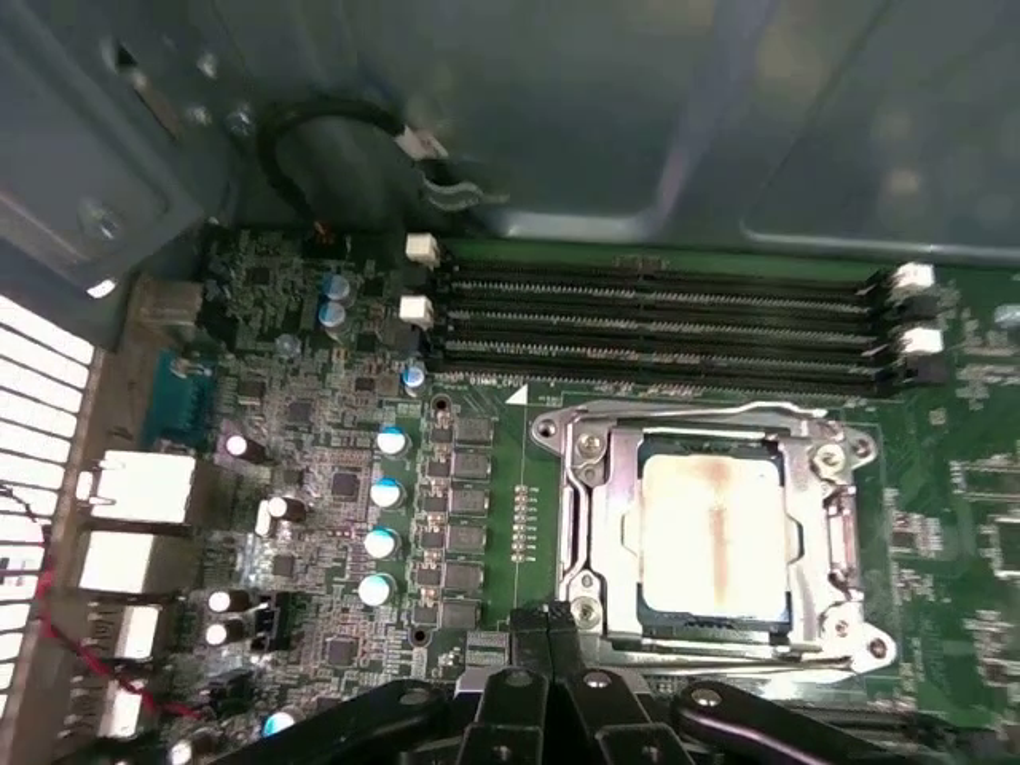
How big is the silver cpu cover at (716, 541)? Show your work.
Physical size ≈ 8.3 cm
Endpoints: (560, 541), (856, 541)
Apparent size = 856 - 560 = 296 px
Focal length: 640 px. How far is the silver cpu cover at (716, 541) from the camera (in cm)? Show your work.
Depth = focal length * physical size / apparent size = 640 * 8.3 / 296 = 17.9 cm
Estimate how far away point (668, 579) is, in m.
0.171
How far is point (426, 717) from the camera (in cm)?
10.0
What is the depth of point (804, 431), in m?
0.185
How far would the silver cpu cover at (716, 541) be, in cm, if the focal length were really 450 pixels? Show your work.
Depth = focal length * physical size / apparent size = 450 * 8.3 / 296 = 12.6 cm
